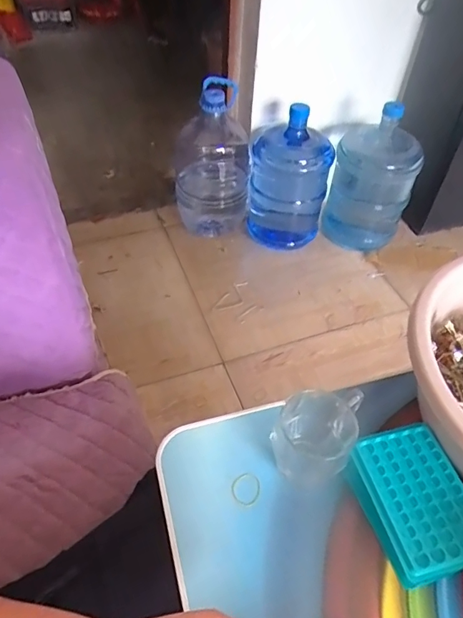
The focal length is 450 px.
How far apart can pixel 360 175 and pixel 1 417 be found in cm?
128.4

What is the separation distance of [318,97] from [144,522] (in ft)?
4.601

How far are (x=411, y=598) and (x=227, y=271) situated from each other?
108.1 centimetres

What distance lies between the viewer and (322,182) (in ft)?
4.452

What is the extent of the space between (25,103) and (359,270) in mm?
1150

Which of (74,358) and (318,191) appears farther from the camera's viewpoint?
(318,191)

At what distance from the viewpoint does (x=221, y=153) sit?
1395 millimetres

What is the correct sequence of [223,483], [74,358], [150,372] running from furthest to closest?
[150,372], [74,358], [223,483]

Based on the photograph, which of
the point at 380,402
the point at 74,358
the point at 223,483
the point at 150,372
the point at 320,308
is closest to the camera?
the point at 223,483

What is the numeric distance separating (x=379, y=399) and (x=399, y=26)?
4.286 ft

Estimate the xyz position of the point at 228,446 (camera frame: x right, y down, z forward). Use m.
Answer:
(-0.004, 0.148, 0.491)

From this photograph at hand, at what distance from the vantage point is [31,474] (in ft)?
1.761

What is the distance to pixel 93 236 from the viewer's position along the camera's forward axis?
149.2cm

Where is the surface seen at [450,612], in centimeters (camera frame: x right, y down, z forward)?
(19.5, 26.9, 40.3)

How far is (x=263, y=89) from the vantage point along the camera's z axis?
4.418 ft

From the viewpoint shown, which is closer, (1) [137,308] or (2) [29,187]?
(2) [29,187]

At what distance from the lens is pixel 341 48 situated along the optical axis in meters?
1.384

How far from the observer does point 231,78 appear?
1.334 m

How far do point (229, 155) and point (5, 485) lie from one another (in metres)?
1.039

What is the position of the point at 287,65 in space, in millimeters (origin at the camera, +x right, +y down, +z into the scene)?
(168, -723, 1351)

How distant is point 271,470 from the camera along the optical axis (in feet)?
1.551

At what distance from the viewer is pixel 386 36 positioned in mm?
1384

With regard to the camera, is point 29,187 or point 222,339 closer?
point 29,187
